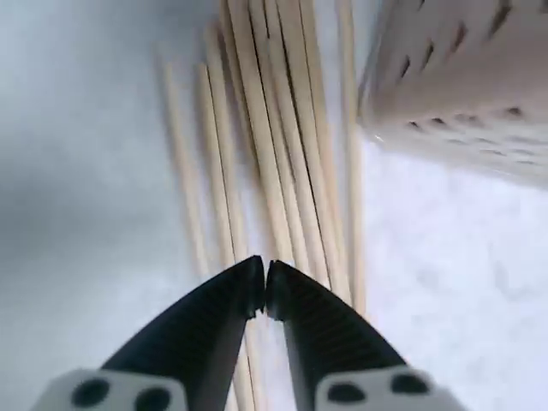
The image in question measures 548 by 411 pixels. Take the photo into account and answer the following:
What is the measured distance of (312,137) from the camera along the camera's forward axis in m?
0.165

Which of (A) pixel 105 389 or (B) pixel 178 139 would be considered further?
(B) pixel 178 139

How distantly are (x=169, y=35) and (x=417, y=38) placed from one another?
0.094 m

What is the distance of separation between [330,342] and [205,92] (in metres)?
0.111

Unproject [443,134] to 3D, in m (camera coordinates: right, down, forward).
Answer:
(0.056, -0.025, 0.134)

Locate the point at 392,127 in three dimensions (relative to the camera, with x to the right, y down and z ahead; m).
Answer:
(0.044, -0.031, 0.152)

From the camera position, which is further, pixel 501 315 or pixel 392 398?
pixel 501 315

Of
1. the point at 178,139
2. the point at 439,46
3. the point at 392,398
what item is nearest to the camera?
the point at 392,398

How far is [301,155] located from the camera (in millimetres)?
166

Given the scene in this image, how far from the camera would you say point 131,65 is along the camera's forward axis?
0.154 metres

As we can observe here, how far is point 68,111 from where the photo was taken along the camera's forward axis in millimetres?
153

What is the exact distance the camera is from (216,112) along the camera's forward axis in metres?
0.160

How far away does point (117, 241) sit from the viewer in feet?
0.532

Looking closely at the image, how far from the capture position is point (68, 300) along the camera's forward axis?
0.163 metres

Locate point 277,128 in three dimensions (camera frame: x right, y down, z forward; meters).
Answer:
(-0.002, -0.033, 0.163)

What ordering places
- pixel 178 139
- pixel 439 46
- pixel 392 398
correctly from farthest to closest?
pixel 178 139 > pixel 439 46 > pixel 392 398

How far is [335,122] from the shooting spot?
166 mm

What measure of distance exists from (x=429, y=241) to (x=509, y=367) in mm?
81

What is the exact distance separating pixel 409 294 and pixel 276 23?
133 millimetres

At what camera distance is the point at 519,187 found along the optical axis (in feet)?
0.593

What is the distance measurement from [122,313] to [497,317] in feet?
0.573

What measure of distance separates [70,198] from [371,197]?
127mm

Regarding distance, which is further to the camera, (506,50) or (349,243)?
(349,243)
